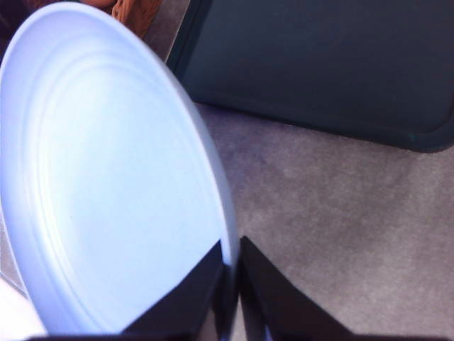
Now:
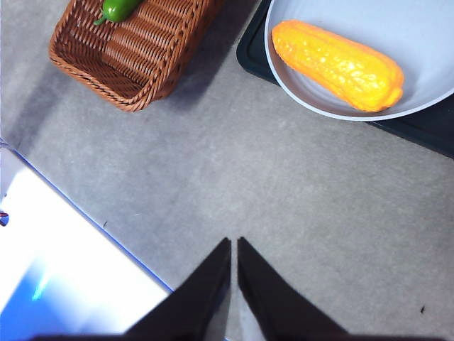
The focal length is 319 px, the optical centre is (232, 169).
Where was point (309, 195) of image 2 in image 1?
[261, 221]
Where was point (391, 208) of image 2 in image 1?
[353, 220]
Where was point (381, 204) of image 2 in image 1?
[342, 217]
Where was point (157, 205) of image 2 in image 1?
hidden
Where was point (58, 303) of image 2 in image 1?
out of view
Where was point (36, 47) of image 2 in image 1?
out of view
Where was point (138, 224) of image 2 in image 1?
hidden
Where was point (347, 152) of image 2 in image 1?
[294, 164]
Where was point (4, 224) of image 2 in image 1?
out of view
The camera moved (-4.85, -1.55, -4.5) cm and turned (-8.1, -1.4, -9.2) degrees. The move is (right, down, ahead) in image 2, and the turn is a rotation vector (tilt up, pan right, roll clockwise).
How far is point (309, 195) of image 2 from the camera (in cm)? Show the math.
In image 1: (261, 221)
Lens distortion: small
Corrected for the turn = (261, 221) rotated by (8.1, 1.4, 9.2) degrees = (263, 180)
Disparity in x = 263 - 309 = -46 px
Pixels from centre = 263 - 232 = 31 px
Depth = (focal length · move right - pixels from centre · move ahead) / disparity = (319 · (-4.85) - 31 · (-4.5)) / (-46) = (-1547.15 - (-139.5)) / (-46) = -1407.65 / (-46) = 30.6 cm
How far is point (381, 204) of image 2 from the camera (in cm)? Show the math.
In image 1: (342, 217)
Lens distortion: small
Corrected for the turn = (342, 217) rotated by (8.1, 1.4, 9.2) degrees = (344, 189)
Disparity in x = 344 - 381 = -37 px
Pixels from centre = 344 - 232 = 112 px
Depth = (focal length · move right - pixels from centre · move ahead) / disparity = (319 · (-4.85) - 112 · (-4.5)) / (-37) = (-1547.15 - (-504)) / (-37) = -1043.15 / (-37) = 28.2 cm
